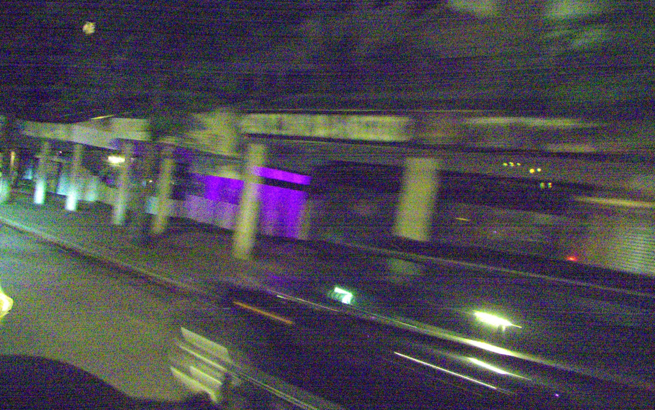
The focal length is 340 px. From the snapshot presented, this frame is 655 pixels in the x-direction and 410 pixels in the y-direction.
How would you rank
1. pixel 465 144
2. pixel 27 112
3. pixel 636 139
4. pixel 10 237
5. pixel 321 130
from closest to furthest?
pixel 636 139 → pixel 465 144 → pixel 321 130 → pixel 10 237 → pixel 27 112

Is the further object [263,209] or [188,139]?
[263,209]

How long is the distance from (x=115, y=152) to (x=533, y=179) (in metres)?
16.2

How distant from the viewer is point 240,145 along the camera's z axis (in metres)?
9.49

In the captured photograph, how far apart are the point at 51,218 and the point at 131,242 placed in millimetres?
4690

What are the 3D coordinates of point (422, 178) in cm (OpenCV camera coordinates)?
(165, -61, 596)

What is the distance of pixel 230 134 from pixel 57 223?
18.5 ft

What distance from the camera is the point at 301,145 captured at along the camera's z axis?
25.0ft

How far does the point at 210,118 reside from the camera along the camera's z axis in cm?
1009

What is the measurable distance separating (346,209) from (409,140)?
3.42 meters

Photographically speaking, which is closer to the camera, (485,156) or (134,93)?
(485,156)

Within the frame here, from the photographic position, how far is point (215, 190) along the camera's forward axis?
594 inches

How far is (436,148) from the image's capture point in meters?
5.52

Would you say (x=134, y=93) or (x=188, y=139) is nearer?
(x=134, y=93)

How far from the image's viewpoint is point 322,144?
6.97 meters

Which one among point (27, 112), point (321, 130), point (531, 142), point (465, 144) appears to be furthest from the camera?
point (27, 112)

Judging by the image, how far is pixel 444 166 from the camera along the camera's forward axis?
294 inches

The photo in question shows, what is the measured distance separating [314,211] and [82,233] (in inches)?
258

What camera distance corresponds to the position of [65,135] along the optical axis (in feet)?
42.0

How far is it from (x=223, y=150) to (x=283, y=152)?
2071 millimetres

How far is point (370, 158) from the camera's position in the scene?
8393mm

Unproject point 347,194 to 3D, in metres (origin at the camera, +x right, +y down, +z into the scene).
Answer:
(0.49, -0.49, 8.82)

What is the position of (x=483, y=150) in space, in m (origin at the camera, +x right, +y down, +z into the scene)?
(2.36, -0.93, 5.14)
